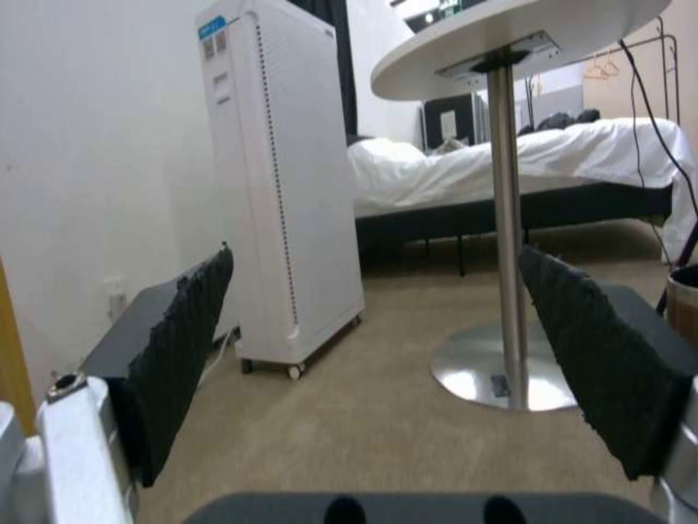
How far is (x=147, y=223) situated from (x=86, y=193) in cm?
22.1

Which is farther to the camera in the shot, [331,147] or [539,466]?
[331,147]

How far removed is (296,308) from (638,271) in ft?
5.13

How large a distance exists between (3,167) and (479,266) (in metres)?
2.17

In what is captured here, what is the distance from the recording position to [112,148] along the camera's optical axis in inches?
49.59

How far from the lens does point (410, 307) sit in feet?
5.71

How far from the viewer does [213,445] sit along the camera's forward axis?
3.279ft

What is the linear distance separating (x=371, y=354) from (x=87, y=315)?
0.99 m

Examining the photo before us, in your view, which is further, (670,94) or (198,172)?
(670,94)

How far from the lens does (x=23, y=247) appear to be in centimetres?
103.7

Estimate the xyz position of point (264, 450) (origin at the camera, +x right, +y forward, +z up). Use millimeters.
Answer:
(-233, 944, -384)

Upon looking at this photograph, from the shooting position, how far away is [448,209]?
2.05 metres

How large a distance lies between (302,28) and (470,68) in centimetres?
65.8

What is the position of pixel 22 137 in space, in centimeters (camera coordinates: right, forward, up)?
(-98.2, 104.2, 27.5)

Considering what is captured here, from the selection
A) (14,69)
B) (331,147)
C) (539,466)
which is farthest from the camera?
(331,147)

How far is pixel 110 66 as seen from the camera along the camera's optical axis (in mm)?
1262

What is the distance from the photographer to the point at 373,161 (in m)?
2.22

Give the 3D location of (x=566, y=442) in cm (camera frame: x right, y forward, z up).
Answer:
(47.9, 77.4, -30.4)

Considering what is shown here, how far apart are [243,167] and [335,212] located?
41.7cm

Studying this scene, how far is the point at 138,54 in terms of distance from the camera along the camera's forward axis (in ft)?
4.45

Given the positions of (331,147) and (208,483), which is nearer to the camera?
(208,483)

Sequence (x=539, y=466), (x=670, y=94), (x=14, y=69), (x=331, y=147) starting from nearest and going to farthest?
(x=539, y=466) < (x=14, y=69) < (x=331, y=147) < (x=670, y=94)

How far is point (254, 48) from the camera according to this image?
3.708 ft
